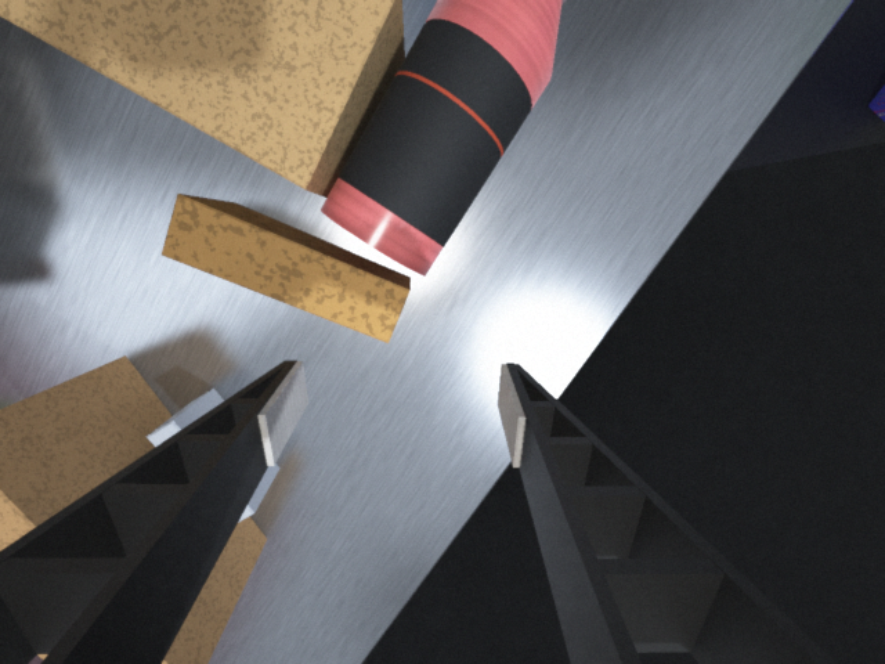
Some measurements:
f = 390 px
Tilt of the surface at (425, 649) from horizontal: 90 degrees
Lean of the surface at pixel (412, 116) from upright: 68 degrees
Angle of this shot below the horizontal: 75 degrees
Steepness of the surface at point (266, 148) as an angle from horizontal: 0 degrees
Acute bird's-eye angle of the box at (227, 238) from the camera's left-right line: 23 degrees
